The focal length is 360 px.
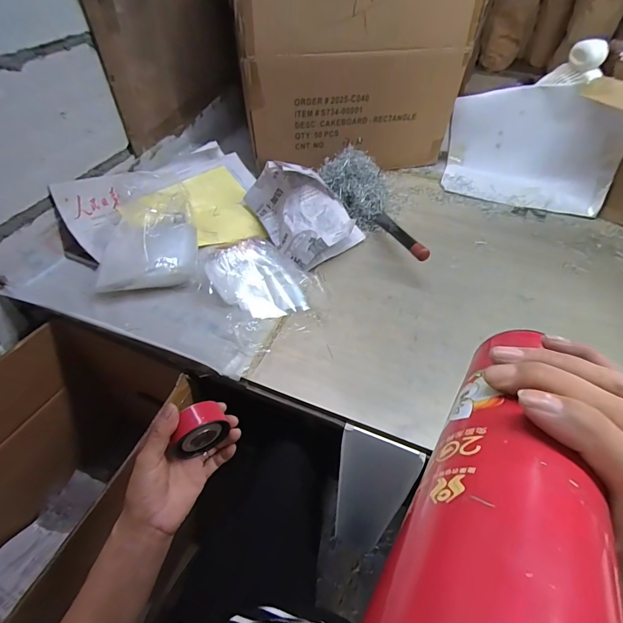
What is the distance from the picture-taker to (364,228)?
0.86 meters

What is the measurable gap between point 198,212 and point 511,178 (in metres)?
0.87

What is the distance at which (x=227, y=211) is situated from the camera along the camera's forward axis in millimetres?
871

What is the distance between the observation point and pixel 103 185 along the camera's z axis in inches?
32.70

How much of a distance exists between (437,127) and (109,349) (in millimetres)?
1030

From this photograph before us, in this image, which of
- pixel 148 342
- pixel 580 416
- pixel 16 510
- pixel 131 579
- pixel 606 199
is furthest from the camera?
pixel 606 199

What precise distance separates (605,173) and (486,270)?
50.0 centimetres

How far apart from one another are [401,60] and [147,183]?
2.248 feet

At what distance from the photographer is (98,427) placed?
80.2 cm

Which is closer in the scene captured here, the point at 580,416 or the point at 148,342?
the point at 580,416

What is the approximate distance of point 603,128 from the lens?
86.7cm

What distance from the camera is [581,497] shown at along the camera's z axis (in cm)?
11.2

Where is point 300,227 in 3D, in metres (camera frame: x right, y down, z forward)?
(-0.023, -0.183, 0.774)

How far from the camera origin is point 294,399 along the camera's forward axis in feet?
1.88

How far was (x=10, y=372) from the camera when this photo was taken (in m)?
0.62

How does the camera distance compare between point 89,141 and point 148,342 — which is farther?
point 89,141

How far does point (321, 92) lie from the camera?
90.6cm

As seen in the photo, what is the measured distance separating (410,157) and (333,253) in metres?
0.50

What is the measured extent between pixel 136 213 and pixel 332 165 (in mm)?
472

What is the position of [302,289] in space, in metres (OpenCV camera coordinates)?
(-0.019, -0.043, 0.709)

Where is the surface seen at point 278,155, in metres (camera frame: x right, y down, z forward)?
(-0.092, -0.436, 0.993)

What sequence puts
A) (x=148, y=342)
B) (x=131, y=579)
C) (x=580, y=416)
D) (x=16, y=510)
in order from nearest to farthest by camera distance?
1. (x=580, y=416)
2. (x=131, y=579)
3. (x=148, y=342)
4. (x=16, y=510)

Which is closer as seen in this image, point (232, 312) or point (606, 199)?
point (232, 312)
